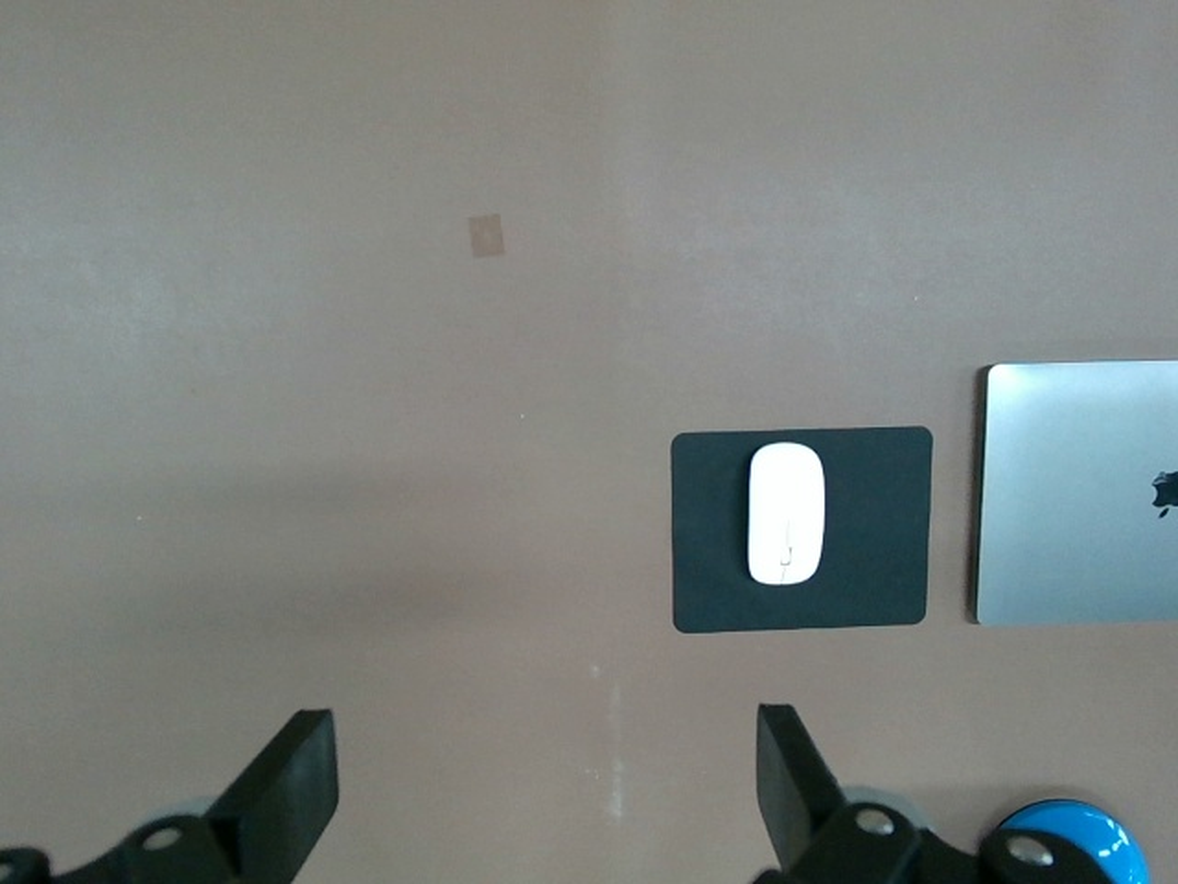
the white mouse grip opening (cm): 5.8
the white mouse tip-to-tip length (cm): 11.3
